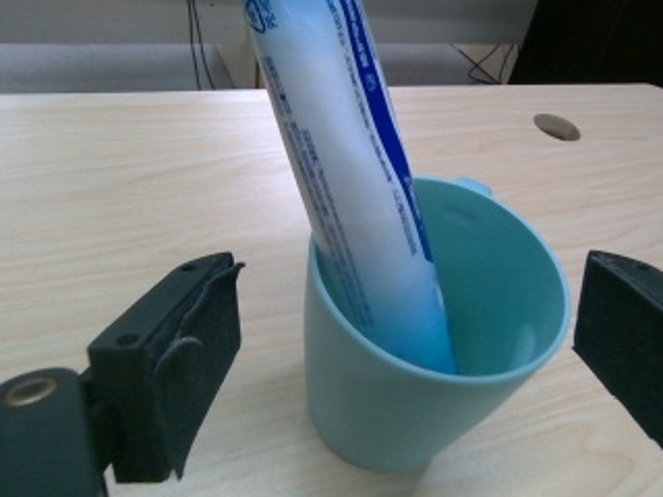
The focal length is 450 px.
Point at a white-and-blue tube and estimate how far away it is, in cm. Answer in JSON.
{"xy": [357, 177], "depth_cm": 11.7}
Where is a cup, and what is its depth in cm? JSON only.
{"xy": [386, 413], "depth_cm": 14.2}
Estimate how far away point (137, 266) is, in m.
0.246
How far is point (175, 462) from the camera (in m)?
0.070
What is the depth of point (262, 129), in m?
0.359
